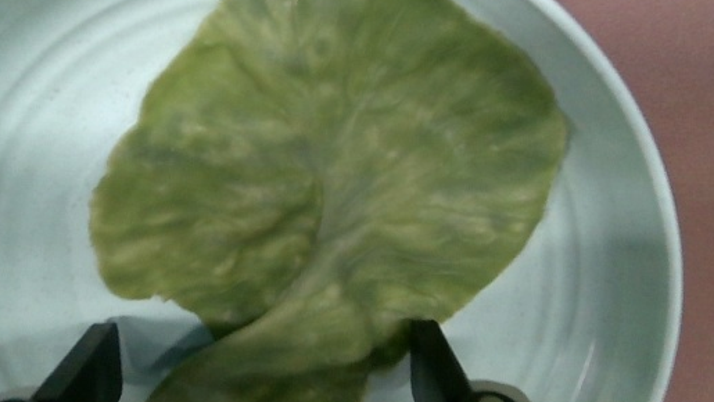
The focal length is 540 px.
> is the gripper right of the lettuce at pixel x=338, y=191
Nope.
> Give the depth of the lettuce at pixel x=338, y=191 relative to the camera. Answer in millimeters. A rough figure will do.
136 millimeters or so.
